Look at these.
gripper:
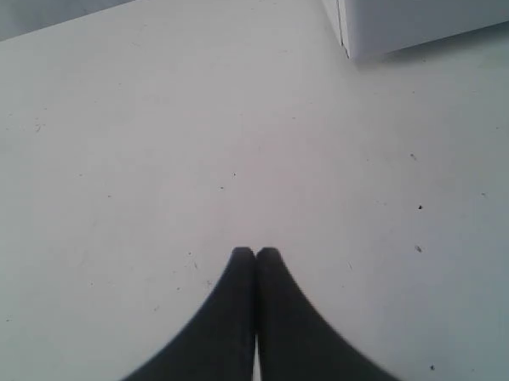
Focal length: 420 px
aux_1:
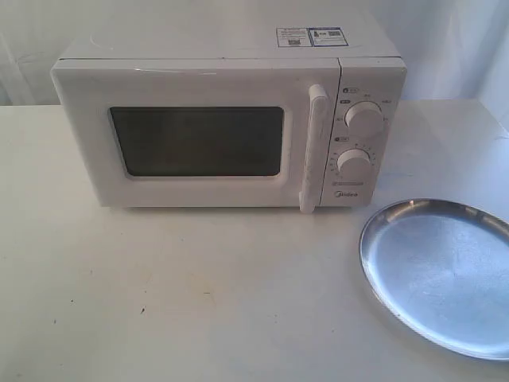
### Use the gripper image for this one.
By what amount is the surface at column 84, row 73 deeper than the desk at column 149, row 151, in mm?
~140 mm

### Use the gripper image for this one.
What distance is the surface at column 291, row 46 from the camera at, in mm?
~483 mm

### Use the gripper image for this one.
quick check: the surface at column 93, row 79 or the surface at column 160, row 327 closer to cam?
the surface at column 160, row 327

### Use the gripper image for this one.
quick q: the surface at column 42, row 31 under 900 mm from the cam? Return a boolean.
true

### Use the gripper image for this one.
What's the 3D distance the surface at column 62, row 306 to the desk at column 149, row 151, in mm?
~165 mm

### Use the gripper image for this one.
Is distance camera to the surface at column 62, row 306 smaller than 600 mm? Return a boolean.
true

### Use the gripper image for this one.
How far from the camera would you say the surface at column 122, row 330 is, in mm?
~278 mm

